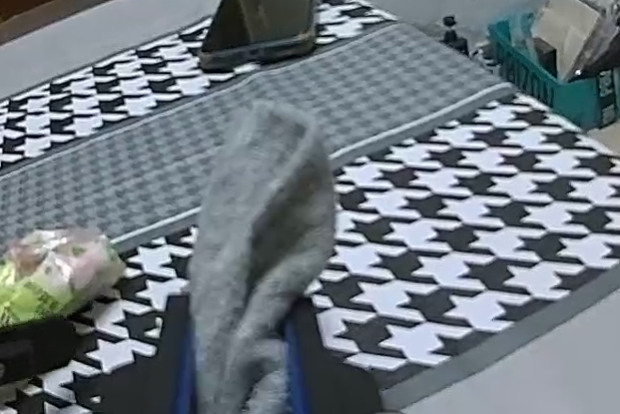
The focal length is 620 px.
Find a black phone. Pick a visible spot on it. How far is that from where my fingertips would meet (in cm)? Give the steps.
Where the fingertips would meet: pixel (242, 324), depth ≈ 12.9 cm
Black phone: pixel (266, 13), depth ≈ 42.9 cm
Ahead = object depth - fingertip depth = 42.9 - 12.9 = 30.0 cm
Right of the fingertips ≈ 2.0 cm
Down from the fingertips ≈ -13.7 cm
Straight-line distance = √(ahead² + right² + down²) = √(30.0² + 2.0² + (-13.7)²) = 33.0 cm
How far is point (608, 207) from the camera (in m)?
0.207
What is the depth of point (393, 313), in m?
0.200
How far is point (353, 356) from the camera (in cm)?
19.0
